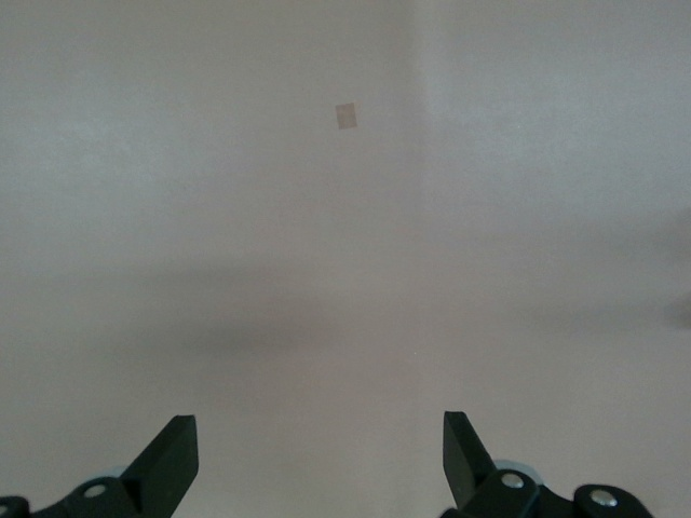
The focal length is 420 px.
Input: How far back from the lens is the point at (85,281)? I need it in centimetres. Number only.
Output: 58.0
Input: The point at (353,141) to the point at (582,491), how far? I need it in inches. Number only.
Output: 19.1
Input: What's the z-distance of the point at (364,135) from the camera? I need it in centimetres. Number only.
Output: 53.0
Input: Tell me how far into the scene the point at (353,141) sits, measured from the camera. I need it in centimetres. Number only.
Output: 53.2
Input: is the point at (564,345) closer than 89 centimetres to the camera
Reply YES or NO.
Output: YES
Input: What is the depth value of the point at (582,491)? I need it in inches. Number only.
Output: 3.8
